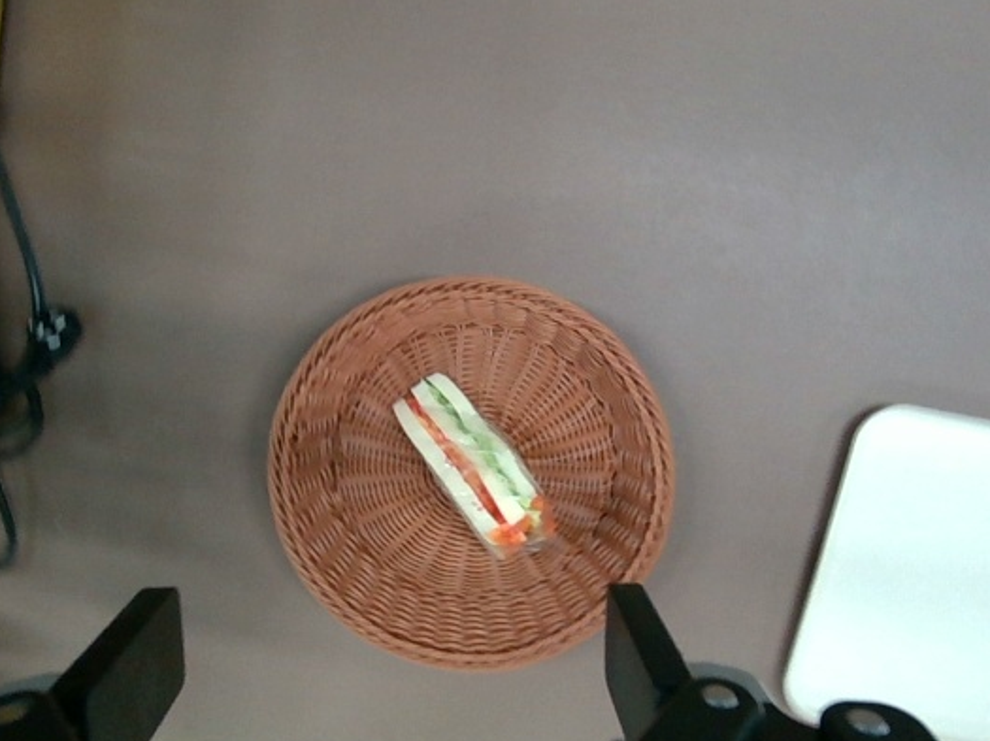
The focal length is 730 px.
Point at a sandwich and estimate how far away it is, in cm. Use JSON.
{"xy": [474, 466], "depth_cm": 48.2}
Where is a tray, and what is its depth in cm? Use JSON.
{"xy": [951, 598], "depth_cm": 57.7}
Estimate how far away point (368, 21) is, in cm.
53.9
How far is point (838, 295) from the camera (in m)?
0.55
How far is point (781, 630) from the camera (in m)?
0.59
